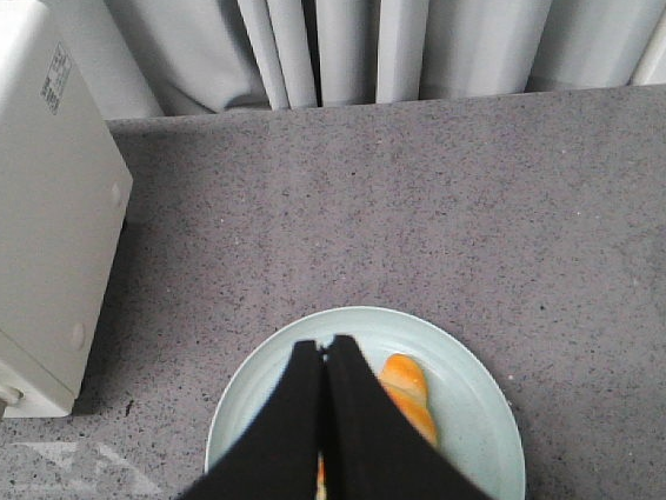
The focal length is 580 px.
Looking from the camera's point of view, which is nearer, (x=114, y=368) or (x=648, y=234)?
(x=114, y=368)

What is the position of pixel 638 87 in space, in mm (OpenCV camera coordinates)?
(304, -162, 582)

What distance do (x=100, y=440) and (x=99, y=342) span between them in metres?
0.075

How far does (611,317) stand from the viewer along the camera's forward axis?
0.447 meters

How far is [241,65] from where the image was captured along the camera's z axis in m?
0.570

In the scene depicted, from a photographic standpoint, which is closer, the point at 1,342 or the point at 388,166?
the point at 1,342

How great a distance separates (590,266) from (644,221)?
0.070 meters

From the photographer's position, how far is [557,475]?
0.388 metres

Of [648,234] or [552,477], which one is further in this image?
[648,234]

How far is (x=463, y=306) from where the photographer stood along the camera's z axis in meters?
0.454

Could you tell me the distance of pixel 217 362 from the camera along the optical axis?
0.433 meters

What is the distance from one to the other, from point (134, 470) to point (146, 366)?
72 millimetres

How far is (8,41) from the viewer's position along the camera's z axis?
0.338 m

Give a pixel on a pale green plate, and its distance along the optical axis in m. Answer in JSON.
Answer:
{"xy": [468, 367], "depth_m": 0.404}

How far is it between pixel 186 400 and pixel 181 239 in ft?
0.467

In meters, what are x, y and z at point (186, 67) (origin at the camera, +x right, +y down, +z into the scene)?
(-0.147, -0.183, 0.574)

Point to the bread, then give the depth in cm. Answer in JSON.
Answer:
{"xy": [407, 393], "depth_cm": 38.6}

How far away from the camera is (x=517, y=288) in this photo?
1.512ft

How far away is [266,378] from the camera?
41.4cm
